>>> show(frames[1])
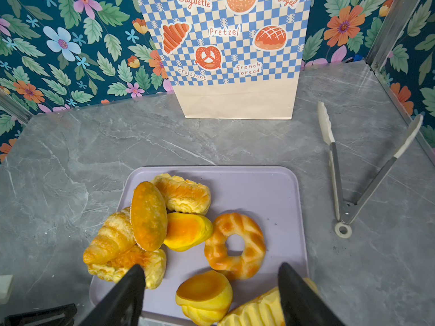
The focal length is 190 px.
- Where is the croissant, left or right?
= left
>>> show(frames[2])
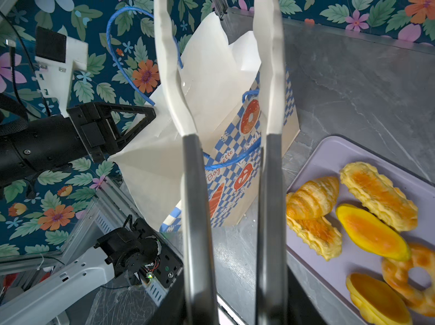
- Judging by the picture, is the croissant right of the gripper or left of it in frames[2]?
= right
